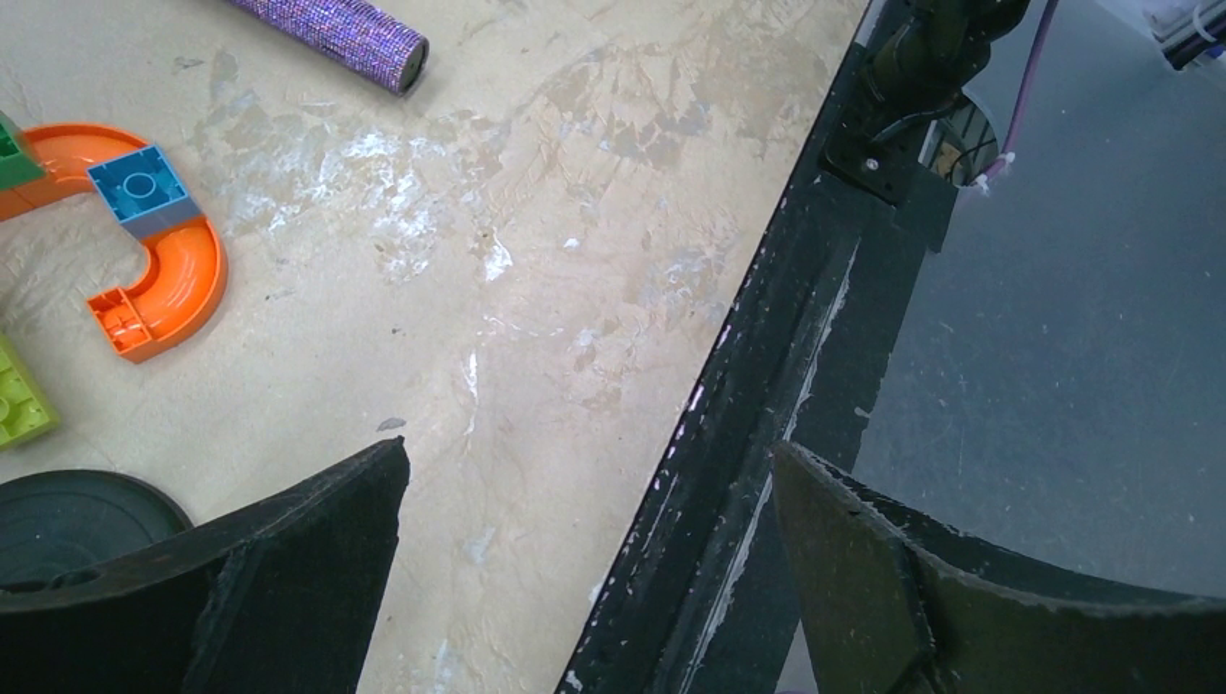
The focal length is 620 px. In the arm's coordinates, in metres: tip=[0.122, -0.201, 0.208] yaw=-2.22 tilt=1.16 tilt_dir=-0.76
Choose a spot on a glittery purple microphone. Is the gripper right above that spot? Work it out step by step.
Glittery purple microphone: pixel (376, 61)
Spot straight below the gripper: (513, 506)
Error right in the image ≈ -0.093 m
Error up in the image ≈ 0.242 m
Image right, in the arm's axes = (cos(yaw), sin(yaw)) = (cos(-2.22), sin(-2.22)) = (-0.605, -0.797)
Image up, in the arm's axes = (-sin(yaw), cos(yaw)) = (0.797, -0.605)
Move = error right × image right + error up × image up = -0.093 × (-0.605, -0.797) + 0.242 × (0.797, -0.605) = (0.249, -0.072) m
New position = tip + move = (0.122, -0.201) + (0.249, -0.072) = (0.371, -0.273) m
Length of the move = √(0.249² + (-0.072)²) = 0.259 m
Lined up (within 0.02 m)? 0.259 ≥ 0.02, so no
